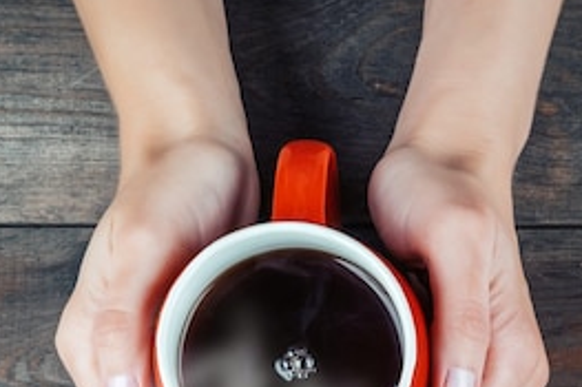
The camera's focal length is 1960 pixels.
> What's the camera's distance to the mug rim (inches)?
23.4 inches
